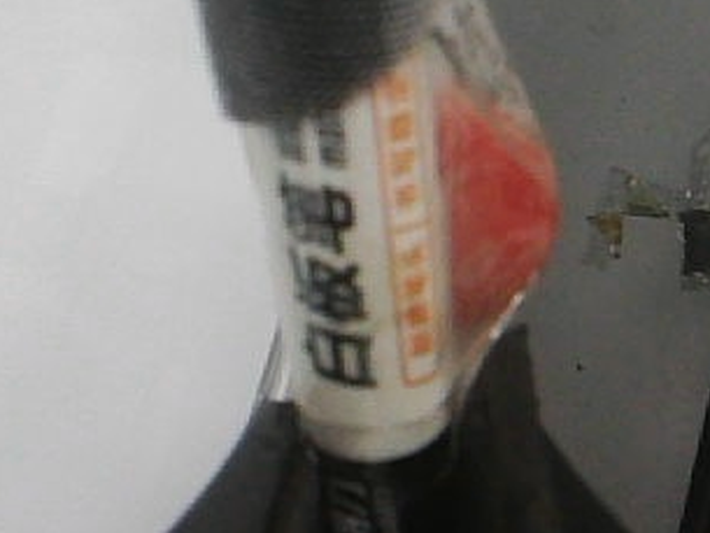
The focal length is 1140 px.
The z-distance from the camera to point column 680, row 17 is 116 centimeters.
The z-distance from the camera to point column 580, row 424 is 111 centimeters.
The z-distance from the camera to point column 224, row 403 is 38 centimeters.
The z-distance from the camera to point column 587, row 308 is 112 centimeters.
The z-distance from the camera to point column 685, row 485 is 107 centimeters.
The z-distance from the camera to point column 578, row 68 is 117 centimeters.
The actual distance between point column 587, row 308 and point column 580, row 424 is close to 11 centimeters.
